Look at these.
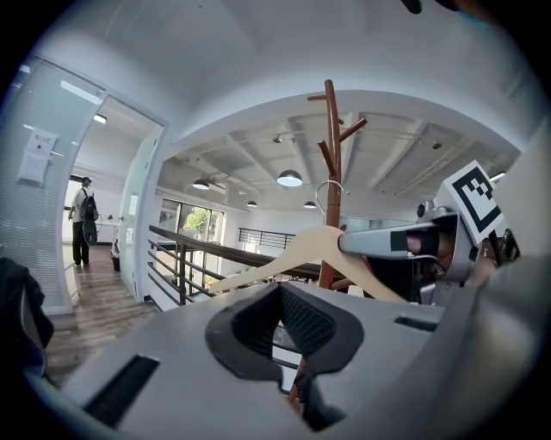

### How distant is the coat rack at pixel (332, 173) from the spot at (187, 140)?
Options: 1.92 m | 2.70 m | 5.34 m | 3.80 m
1.92 m

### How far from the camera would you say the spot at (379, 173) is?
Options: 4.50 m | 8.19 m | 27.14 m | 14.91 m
4.50 m

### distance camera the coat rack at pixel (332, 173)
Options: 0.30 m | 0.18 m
0.30 m

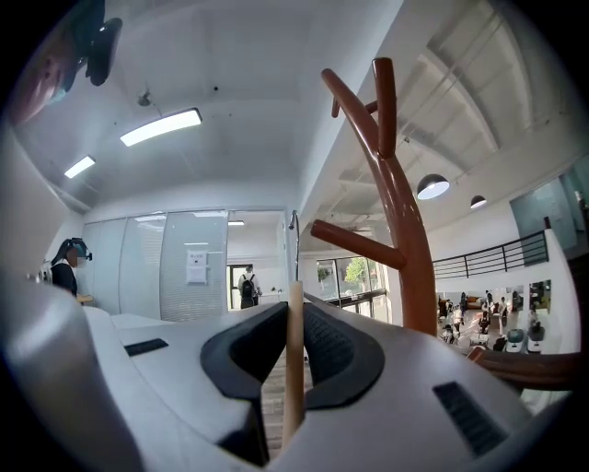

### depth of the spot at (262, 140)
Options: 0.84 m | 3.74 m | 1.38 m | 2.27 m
2.27 m

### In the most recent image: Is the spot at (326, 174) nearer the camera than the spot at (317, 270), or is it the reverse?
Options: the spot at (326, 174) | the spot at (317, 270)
the spot at (326, 174)

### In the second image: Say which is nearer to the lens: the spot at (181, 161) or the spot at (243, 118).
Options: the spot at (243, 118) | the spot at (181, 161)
the spot at (243, 118)

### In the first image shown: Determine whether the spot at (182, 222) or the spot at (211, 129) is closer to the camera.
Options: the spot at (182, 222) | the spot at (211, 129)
the spot at (211, 129)

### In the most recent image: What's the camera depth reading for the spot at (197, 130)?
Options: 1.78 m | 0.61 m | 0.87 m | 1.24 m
1.78 m

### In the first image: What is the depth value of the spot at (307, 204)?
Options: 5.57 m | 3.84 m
5.57 m

